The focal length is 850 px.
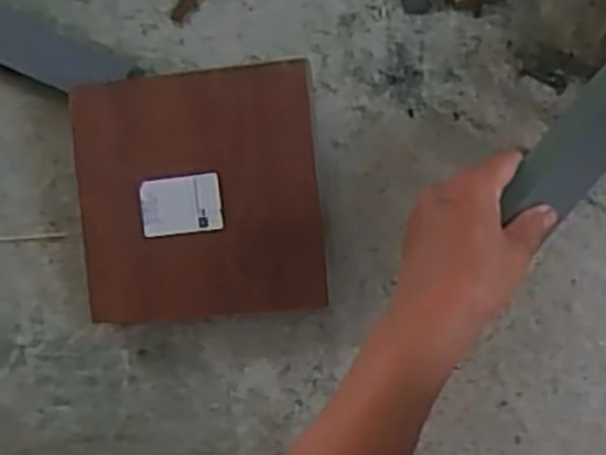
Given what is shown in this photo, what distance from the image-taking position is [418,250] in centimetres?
44.8

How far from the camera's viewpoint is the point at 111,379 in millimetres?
650

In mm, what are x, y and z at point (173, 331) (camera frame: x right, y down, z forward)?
(-95, 77, 646)

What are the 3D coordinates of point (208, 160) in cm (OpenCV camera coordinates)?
(-6.6, -4.8, 61.2)

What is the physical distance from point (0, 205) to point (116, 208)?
0.109 m

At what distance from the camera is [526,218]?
474 mm

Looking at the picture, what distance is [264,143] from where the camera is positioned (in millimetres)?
603

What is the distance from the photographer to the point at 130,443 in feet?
2.117

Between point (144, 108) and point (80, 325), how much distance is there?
17.1cm

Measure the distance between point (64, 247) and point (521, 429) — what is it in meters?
0.362

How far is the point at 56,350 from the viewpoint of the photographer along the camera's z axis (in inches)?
25.98

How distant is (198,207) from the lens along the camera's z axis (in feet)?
2.011

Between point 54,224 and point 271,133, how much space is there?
18.8cm

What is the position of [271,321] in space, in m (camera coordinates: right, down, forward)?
(-0.022, 0.067, 0.621)

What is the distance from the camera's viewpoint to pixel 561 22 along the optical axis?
22.66 inches

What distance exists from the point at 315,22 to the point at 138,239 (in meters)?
0.203

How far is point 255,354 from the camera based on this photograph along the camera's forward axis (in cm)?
62.9

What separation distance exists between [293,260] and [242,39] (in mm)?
171

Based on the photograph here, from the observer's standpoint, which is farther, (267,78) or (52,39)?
(52,39)

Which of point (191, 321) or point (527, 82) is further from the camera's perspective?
point (191, 321)
